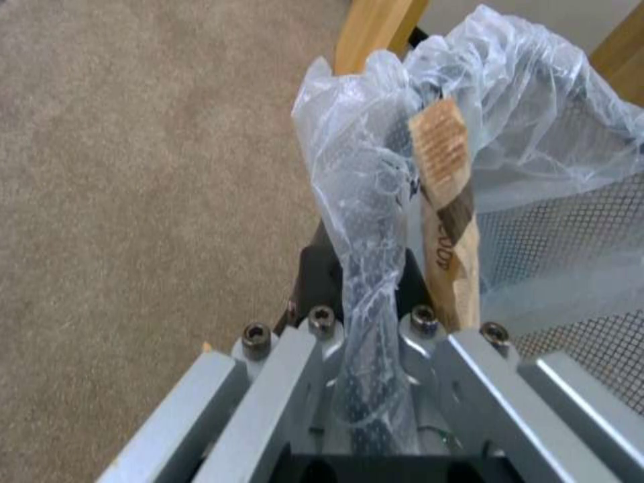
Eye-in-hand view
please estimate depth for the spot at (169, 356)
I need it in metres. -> 0.386 metres
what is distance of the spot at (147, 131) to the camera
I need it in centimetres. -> 49.7 centimetres
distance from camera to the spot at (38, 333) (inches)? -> 13.3 inches
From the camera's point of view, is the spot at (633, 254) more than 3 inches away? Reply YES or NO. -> YES
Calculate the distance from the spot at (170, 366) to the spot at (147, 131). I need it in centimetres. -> 27.9 centimetres
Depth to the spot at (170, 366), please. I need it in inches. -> 15.0 inches
